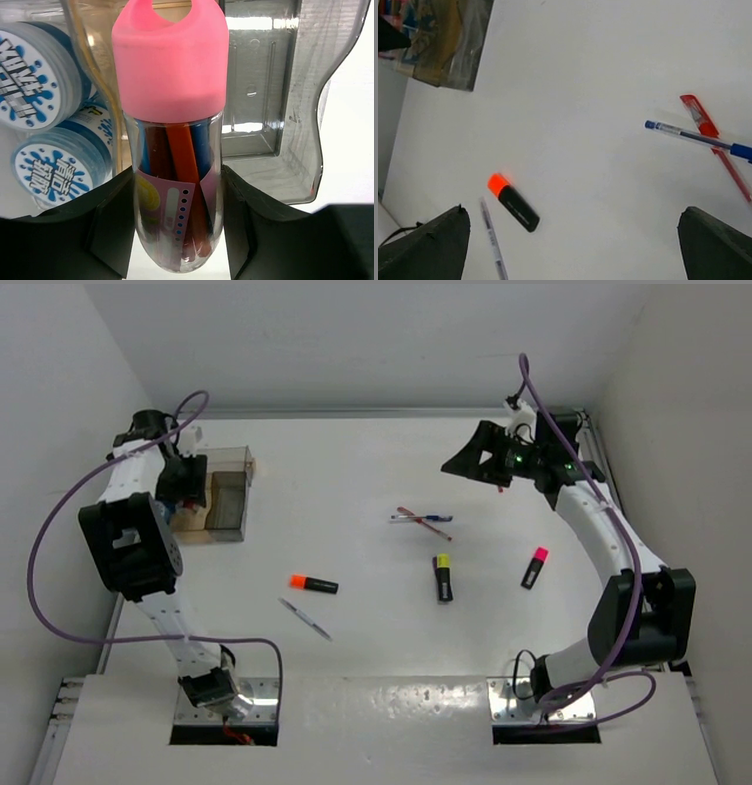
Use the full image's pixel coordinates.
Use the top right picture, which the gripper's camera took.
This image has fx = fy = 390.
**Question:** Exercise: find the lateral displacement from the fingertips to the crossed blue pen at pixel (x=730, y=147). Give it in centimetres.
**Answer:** right by 13.2

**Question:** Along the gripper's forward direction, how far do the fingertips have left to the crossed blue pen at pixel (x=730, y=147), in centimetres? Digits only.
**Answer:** 13.9

